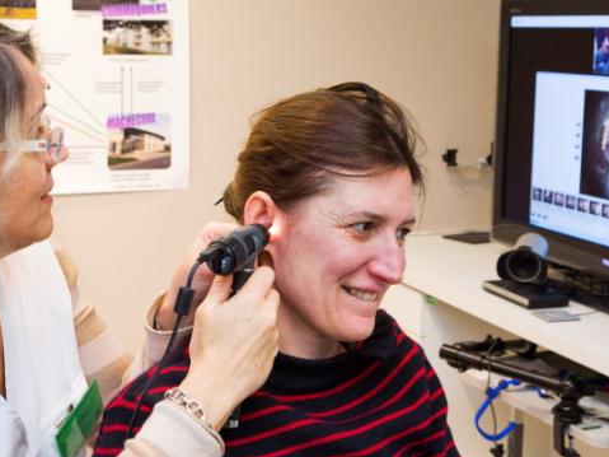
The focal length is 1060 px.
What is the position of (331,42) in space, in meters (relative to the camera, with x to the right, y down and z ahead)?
(0.08, -0.54, 3.08)

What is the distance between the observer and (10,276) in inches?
67.5

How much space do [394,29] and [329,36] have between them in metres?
0.21

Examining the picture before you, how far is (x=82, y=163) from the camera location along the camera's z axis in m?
2.84

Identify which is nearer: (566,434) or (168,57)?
(566,434)

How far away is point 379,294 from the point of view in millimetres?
1482

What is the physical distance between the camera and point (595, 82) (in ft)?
8.22

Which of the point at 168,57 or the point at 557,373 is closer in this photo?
the point at 557,373

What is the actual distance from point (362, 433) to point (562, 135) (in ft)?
4.62

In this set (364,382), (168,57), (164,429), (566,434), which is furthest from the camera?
(168,57)

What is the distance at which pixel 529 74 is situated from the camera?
275 centimetres

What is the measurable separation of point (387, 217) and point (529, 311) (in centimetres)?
111

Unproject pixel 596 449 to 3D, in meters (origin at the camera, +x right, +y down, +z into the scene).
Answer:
(0.83, 0.63, 3.04)

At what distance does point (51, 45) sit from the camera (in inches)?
109

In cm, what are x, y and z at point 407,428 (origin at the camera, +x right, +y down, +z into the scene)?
(15, 29, 152)

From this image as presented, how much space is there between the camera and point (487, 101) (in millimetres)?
3316

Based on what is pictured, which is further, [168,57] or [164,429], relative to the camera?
[168,57]

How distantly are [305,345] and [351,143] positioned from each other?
0.97 ft

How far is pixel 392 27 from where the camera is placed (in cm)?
314

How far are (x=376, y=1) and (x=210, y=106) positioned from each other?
1.96 ft

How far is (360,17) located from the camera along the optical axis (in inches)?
122

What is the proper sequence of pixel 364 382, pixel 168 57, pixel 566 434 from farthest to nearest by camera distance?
1. pixel 168 57
2. pixel 566 434
3. pixel 364 382

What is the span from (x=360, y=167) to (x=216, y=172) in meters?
1.61
